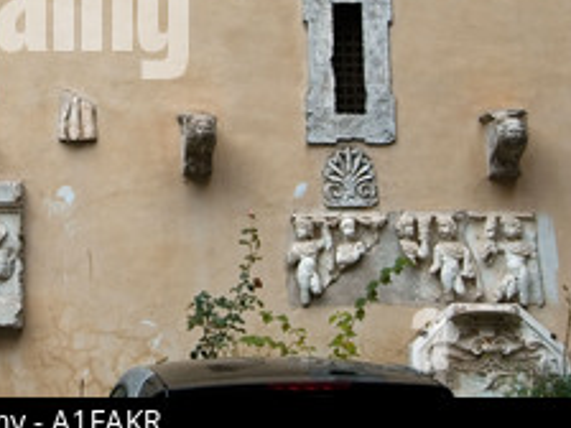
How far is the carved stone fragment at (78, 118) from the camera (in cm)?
1247.7
